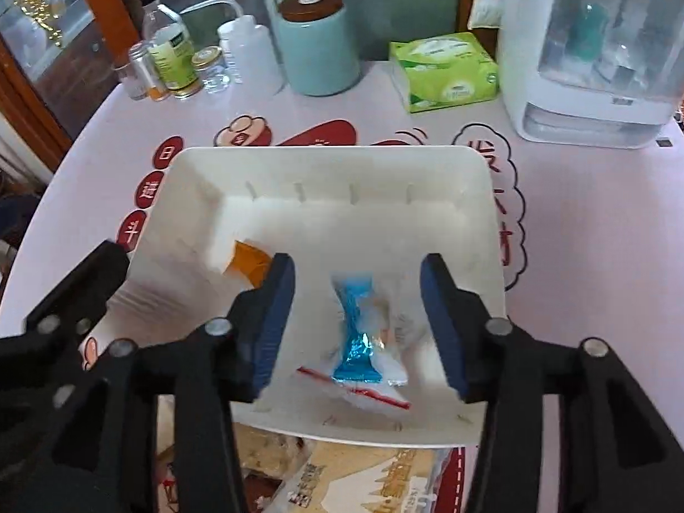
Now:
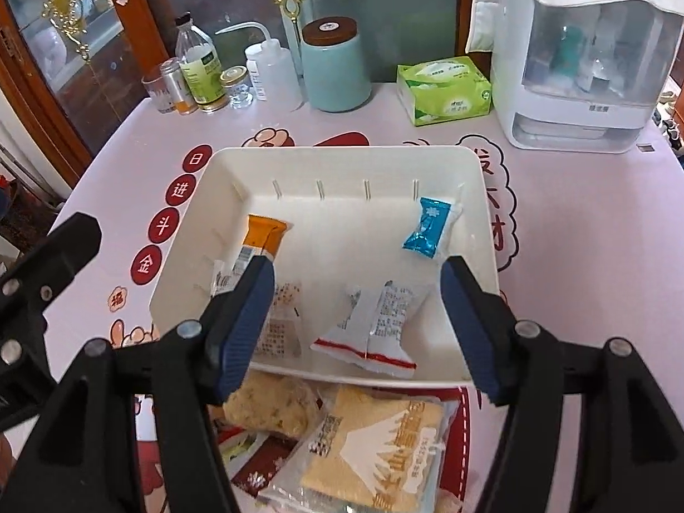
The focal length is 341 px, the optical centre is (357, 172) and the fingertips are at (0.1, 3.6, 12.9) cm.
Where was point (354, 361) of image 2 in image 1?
[340, 395]
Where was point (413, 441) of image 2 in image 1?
[402, 492]
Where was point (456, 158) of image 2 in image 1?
[458, 160]
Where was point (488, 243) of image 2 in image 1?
[495, 258]
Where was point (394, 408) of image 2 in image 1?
[381, 455]
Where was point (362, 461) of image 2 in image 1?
[346, 510]
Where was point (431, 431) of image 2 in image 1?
[421, 481]
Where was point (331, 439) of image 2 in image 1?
[312, 489]
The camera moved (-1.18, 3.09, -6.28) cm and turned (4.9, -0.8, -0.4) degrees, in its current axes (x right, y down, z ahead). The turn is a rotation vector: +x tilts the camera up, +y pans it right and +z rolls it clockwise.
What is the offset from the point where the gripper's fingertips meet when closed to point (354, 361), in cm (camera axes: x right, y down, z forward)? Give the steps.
In image 1: (340, 395)
Lens distortion: too large to triangulate
Depth ≈ 26.2 cm
Right of the camera ≈ -0.2 cm
Down from the camera ≈ 16.2 cm
Offset = (right, down, depth) - fingertips = (-0.2, 16.2, 26.2) - (0.1, 3.6, 12.9) = (-0.3, 12.6, 13.3) cm
Is that point where the fingertips would close? no
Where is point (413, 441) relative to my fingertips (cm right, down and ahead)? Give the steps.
In image 1: (402, 492)
Lens distortion: too large to triangulate
Depth ≈ 20.5 cm
Right of the camera ≈ 4.5 cm
Down from the camera ≈ 21.3 cm
Offset = (right, down, depth) - fingertips = (4.5, 21.3, 20.5) - (0.1, 3.6, 12.9) = (4.4, 17.7, 7.6) cm
Is that point where the fingertips would close? no
